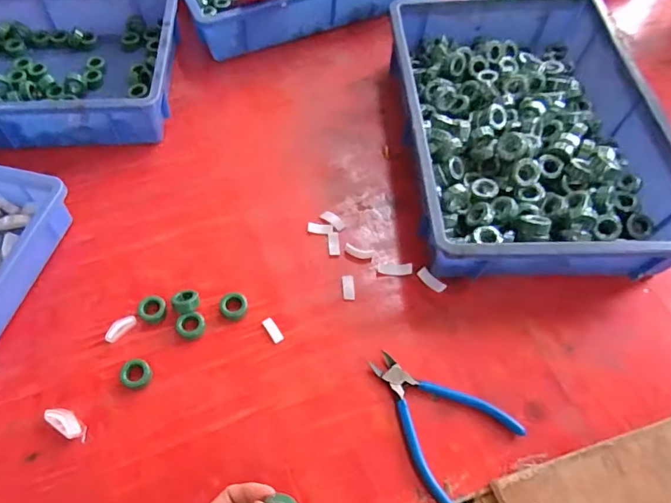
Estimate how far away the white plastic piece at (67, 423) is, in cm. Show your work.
Edges: (46, 409), (83, 441)
Actual span ≈ 4.9 cm
Span in the image = √((83 − 46)² + (441 − 409)²) = 49 px
Focal length ≈ 450 px
Depth = focal length × actual span / span in the image = 450 × 4.9 / 49 = 45.0 cm
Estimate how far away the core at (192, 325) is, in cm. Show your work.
Edges: (174, 325), (205, 325)
Actual span ≈ 3.4 cm
Span in the image = 205 − 174 = 31 px
Depth = focal length × actual span / span in the image = 450 × 3.4 / 31 = 49.4 cm
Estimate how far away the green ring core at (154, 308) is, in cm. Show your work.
Edges: (136, 310), (167, 310)
Actual span ≈ 3.4 cm
Span in the image = 167 − 136 = 31 px
Depth = focal length × actual span / span in the image = 450 × 3.4 / 31 = 49.4 cm
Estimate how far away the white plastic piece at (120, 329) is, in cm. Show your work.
Edges: (104, 340), (135, 316)
Actual span ≈ 4.3 cm
Span in the image = √((135 − 104)² + (340 − 316)²) = 39 px
Depth = focal length × actual span / span in the image = 450 × 4.3 / 39 = 49.6 cm
